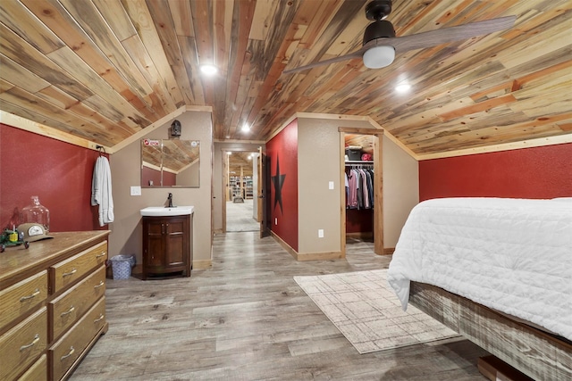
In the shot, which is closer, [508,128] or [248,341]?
[248,341]

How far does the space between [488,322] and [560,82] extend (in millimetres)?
2252

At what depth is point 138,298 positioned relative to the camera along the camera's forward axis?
2.63 m

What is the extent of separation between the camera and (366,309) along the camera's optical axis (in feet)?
7.82

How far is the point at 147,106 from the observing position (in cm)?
295

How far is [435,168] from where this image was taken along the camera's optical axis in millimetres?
4184

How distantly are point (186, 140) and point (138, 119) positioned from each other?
69 centimetres

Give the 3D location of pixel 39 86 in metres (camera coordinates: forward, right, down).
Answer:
(1.72, -1.69, -0.71)

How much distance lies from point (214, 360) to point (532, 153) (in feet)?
12.6

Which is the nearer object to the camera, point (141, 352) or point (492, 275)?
point (492, 275)

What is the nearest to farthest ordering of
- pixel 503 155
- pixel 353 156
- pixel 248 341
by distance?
pixel 248 341, pixel 503 155, pixel 353 156

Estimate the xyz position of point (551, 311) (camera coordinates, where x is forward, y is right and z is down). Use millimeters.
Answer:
(1019, 1079, 493)

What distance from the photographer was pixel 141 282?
3086 mm

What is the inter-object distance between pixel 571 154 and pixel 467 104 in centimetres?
106

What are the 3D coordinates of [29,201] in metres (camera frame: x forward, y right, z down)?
(1.99, -2.03, 0.08)

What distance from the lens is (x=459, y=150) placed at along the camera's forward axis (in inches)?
148

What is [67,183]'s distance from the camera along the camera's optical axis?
250cm

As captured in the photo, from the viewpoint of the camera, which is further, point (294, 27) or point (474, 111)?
point (474, 111)

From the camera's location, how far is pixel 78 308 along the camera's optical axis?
1.57 m

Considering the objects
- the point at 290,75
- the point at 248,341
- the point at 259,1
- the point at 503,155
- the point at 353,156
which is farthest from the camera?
the point at 353,156

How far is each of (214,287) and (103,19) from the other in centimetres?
260

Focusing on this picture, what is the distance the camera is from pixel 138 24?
1.73m

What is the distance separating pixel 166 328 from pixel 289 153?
10.6ft
